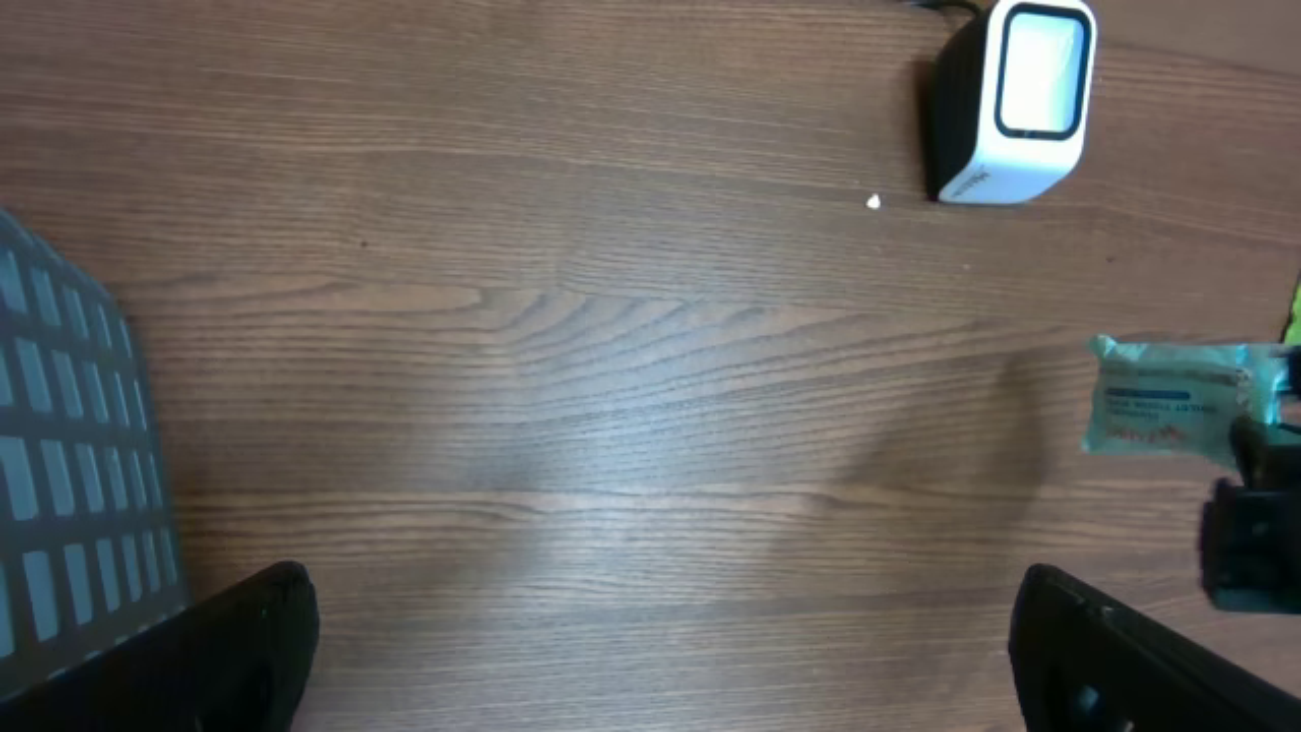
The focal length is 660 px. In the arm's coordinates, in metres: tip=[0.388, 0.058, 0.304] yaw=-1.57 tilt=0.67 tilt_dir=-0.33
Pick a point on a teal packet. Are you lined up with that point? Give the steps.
Teal packet: at (1175, 389)
Spot straight below the gripper: (520, 510)
Gap right in the picture ≈ 0.356 m
Gap up in the picture ≈ 0.071 m
Picture right, in the arm's axes = (cos(yaw), sin(yaw)) = (cos(-1.57), sin(-1.57)) = (0.001, -1.000)
Picture up, in the arm's axes = (-sin(yaw), cos(yaw)) = (1.000, 0.001)
Move = gap right * picture right + gap up * picture up = 0.356 * (0.001, -1.000) + 0.071 * (1.000, 0.001) = (0.071, -0.356) m
Goal = tip + move = (0.388, 0.058) + (0.071, -0.356) = (0.459, -0.298) m
Length of the move = sqrt(0.071^2 + (-0.356)^2) = 0.363 m
Lined up (within 0.02 m)? 0.363 >= 0.02, so no
